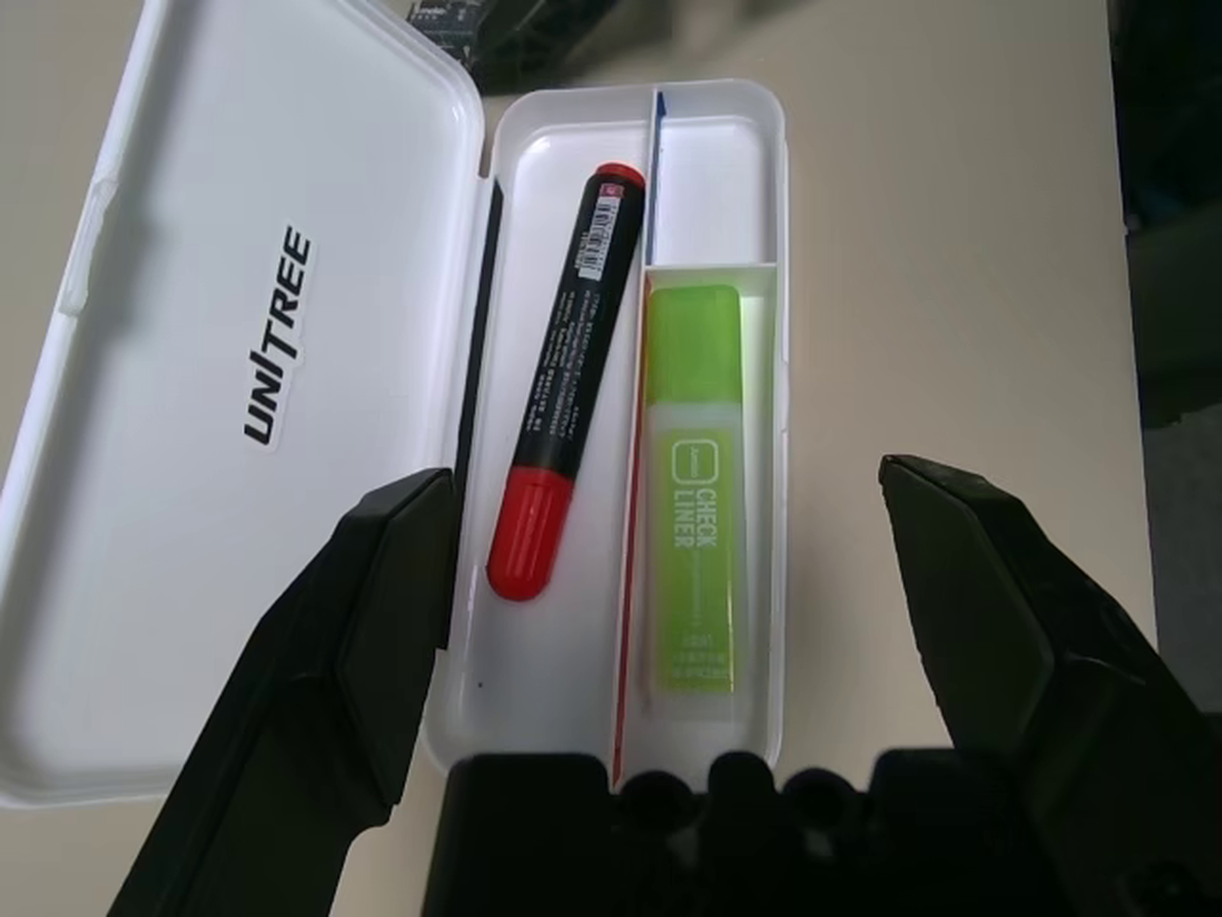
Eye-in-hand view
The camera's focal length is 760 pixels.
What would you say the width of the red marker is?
around 17 mm
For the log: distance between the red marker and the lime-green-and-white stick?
around 45 mm
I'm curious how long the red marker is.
around 126 mm
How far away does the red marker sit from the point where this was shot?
around 200 mm
